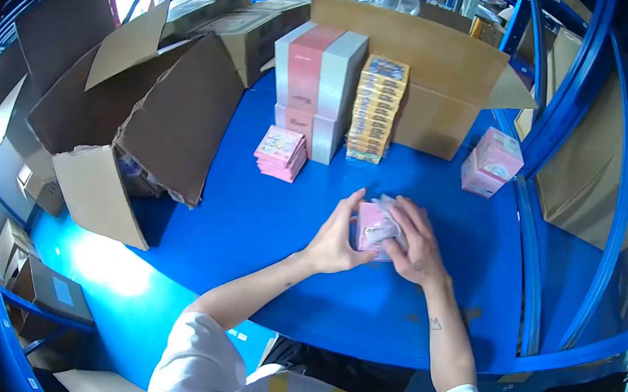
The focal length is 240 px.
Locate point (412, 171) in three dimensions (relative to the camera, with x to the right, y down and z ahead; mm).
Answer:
(245, -62, 566)

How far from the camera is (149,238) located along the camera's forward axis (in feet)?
1.349

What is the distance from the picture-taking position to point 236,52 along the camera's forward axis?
60.4 centimetres

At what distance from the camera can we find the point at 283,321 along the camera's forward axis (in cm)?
36.5

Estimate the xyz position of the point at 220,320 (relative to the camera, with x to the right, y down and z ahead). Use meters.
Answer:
(-0.150, 0.198, 0.330)

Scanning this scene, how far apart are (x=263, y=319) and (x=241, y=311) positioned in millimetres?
45

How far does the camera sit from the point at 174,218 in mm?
461

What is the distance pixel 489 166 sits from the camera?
0.438 meters

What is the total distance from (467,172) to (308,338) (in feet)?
1.694

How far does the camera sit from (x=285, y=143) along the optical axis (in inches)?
18.73

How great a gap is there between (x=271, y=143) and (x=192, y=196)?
0.667 feet

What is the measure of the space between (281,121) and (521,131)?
0.889m

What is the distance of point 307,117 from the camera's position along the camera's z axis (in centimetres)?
45.7

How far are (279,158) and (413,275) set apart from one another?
32.6cm

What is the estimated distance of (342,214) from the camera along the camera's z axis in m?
0.380

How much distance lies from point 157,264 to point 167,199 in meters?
0.141

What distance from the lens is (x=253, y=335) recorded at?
120.1cm

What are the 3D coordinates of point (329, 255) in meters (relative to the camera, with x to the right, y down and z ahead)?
(0.024, 0.093, 0.372)
